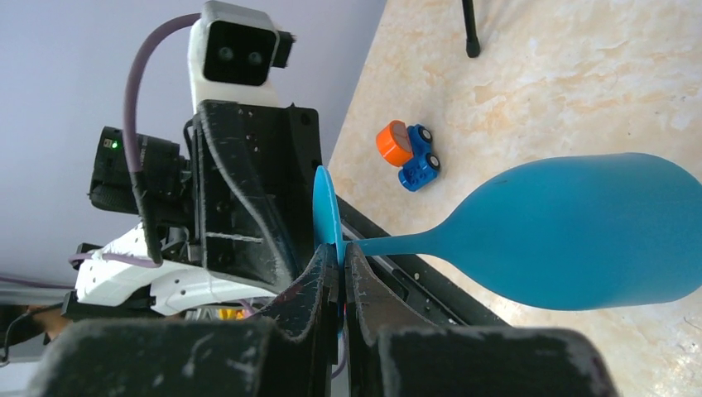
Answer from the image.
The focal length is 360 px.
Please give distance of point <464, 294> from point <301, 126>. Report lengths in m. 0.331 m
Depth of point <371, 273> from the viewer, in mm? 108 mm
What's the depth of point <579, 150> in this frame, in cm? 36.8 cm
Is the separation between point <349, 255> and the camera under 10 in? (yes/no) yes
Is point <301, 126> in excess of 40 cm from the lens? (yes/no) no
